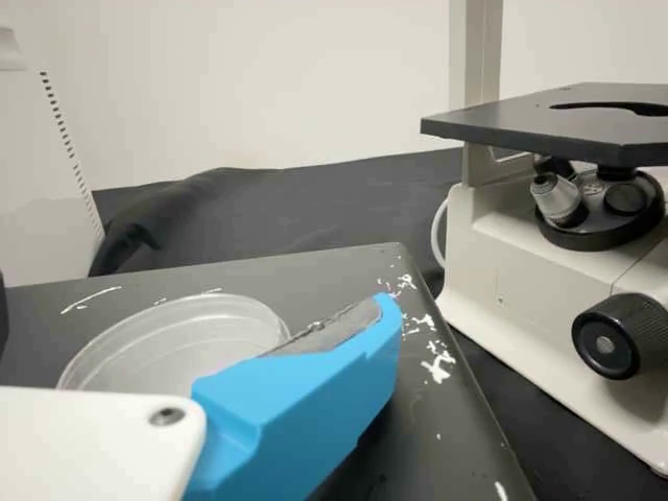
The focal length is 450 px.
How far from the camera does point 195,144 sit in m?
0.820

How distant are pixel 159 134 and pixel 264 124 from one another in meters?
0.191

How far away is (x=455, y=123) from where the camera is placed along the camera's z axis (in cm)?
30.7

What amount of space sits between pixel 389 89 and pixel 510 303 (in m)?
0.530

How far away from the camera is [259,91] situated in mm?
773

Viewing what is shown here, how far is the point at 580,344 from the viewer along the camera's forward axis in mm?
253

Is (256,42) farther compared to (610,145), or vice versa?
(256,42)

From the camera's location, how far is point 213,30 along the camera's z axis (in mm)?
733

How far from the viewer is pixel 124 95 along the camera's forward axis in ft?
2.572

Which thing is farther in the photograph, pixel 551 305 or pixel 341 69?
pixel 341 69

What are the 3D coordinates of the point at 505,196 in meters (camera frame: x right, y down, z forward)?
(0.133, -0.041, 0.346)

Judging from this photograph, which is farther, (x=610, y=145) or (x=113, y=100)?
(x=113, y=100)

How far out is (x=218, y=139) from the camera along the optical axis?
81.4 cm

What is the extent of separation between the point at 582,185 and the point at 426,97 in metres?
0.516

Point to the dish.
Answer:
(171, 344)

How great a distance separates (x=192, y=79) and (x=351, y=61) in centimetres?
26.8

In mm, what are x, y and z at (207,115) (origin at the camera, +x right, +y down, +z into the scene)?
(-213, -237, 795)

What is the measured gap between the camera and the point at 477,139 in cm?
29.1
